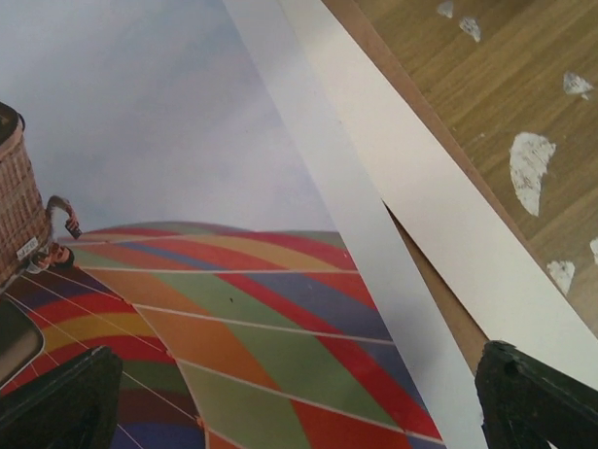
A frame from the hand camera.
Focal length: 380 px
sensor-to-point (349, 301) distance	120 millimeters
point (70, 341) camera range	130 millimeters
point (287, 61) observed depth	131 millimeters
point (140, 43) camera range	139 millimeters
camera range to point (403, 245)	120 millimeters
